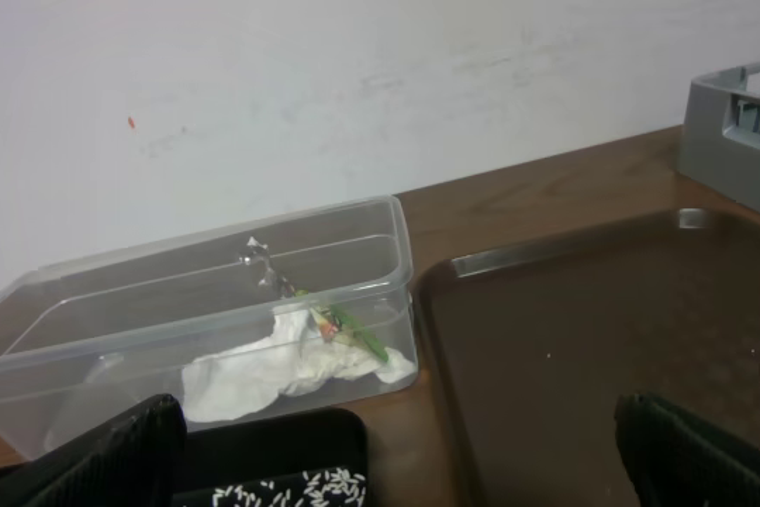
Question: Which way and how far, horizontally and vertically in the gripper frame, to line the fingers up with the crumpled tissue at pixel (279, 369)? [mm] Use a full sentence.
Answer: The sideways and vertical offset from the gripper's axis to the crumpled tissue at pixel (279, 369) is 82 millimetres to the left and 134 millimetres down.

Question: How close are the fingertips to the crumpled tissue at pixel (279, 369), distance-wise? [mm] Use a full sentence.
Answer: The gap between the jaw tips and the crumpled tissue at pixel (279, 369) is about 233 millimetres.

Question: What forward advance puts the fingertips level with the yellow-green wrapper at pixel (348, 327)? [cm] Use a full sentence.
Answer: Only counting the approach direction, the yellow-green wrapper at pixel (348, 327) is forward of the fingertip plane by 17.3 centimetres.

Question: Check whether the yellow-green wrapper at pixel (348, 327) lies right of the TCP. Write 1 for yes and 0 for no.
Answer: 0

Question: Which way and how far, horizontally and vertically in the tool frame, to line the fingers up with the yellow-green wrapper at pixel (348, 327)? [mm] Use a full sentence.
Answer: To line the gripper up with the yellow-green wrapper at pixel (348, 327) in its own frame, it should move 34 millimetres to the left and 100 millimetres down.

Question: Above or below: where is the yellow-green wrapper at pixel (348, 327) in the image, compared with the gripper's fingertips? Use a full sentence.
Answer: In the image, the yellow-green wrapper at pixel (348, 327) is above the gripper's fingertips.

